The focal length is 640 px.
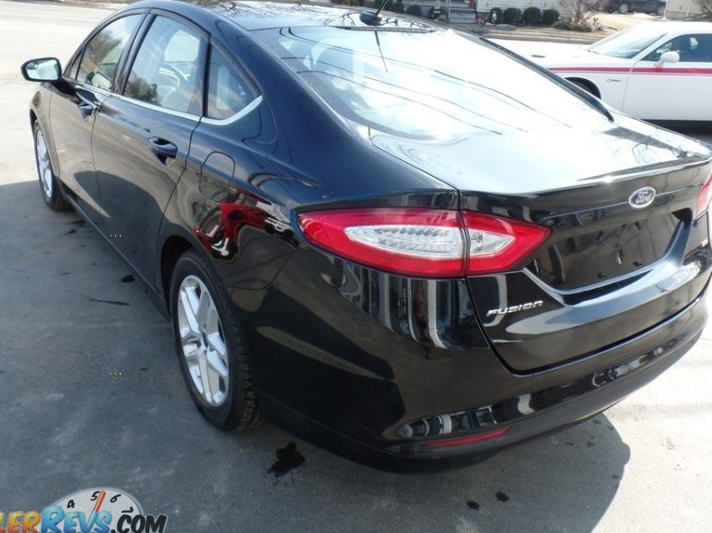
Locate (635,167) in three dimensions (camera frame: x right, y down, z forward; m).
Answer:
(0.94, -0.34, 2.15)

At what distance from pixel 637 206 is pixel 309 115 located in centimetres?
115

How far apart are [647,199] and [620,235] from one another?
0.49 ft

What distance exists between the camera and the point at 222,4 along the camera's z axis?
316cm

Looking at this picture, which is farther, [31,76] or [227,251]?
[31,76]

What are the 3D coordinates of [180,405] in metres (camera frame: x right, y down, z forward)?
(-0.80, 0.63, 2.96)

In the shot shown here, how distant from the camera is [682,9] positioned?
3865cm

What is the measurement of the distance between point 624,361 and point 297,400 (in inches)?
44.9

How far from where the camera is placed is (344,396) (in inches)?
79.3

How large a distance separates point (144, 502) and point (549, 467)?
1597 millimetres

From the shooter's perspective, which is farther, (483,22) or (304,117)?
(483,22)

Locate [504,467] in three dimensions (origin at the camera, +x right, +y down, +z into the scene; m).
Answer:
(0.61, 0.82, 2.67)

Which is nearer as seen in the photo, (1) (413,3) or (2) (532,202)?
(2) (532,202)

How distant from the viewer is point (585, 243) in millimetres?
2020

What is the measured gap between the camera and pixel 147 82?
3203mm

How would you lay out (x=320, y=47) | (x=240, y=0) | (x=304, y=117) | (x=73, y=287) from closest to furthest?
(x=304, y=117), (x=320, y=47), (x=240, y=0), (x=73, y=287)

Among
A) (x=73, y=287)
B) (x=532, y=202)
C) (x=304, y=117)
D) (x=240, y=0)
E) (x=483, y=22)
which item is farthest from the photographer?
(x=483, y=22)

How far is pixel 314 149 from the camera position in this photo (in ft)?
6.91

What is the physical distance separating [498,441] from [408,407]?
313 millimetres

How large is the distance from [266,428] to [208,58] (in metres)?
1.61

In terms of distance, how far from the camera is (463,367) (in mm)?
1887

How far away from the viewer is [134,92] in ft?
10.8

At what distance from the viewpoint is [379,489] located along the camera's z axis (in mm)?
2535
